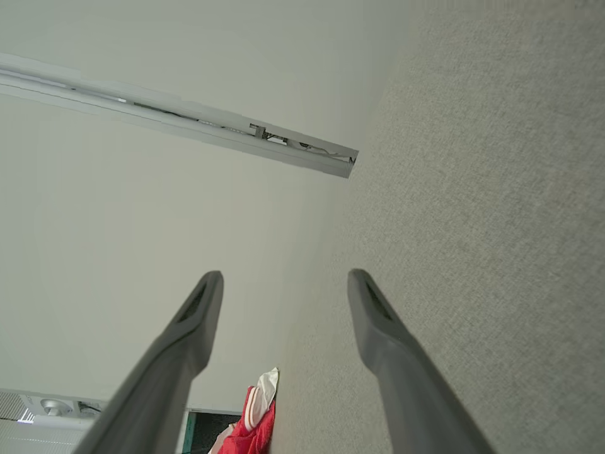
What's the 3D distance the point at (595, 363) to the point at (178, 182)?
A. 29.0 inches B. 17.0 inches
A.

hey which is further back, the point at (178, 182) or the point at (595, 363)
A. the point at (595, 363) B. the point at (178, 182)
B.

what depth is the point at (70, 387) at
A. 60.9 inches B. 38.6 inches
B.

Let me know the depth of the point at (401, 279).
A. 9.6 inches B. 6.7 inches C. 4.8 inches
A.

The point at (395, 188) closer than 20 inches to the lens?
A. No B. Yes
B.

